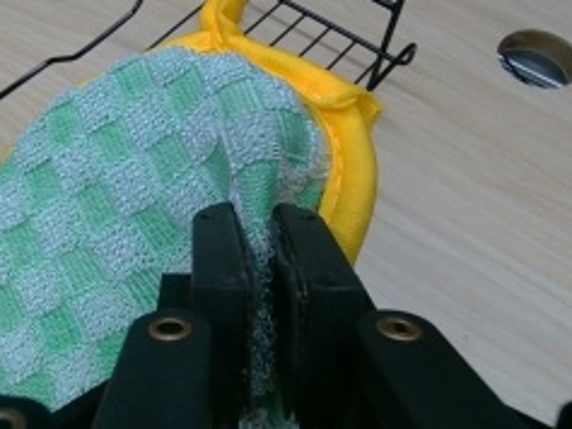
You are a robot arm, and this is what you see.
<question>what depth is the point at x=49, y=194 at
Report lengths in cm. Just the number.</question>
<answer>13.8</answer>
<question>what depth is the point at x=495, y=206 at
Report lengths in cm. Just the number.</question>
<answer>30.5</answer>
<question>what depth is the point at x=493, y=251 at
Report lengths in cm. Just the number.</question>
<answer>29.1</answer>
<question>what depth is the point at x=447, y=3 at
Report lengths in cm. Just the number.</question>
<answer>37.8</answer>
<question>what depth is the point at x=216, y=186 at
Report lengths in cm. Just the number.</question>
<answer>12.0</answer>
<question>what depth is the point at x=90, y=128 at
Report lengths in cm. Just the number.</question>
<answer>14.2</answer>
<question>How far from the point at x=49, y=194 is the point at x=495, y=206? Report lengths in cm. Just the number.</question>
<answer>24.4</answer>
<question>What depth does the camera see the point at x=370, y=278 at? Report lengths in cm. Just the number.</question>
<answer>27.9</answer>
